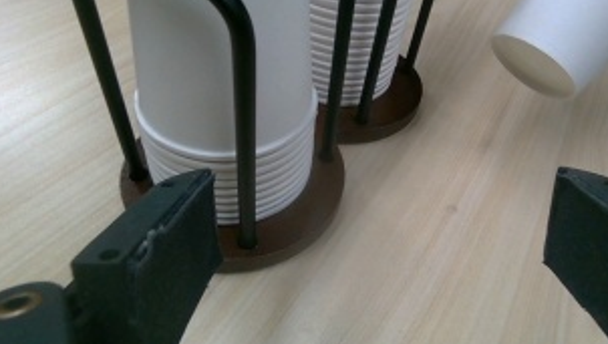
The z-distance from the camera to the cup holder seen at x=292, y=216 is 201mm.
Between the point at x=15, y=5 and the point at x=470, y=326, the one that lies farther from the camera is the point at x=15, y=5.
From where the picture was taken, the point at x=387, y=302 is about 188mm away.
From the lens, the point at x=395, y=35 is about 237mm away.
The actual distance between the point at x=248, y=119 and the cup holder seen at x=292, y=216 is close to 77mm.
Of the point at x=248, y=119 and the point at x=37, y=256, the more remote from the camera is the point at x=37, y=256.
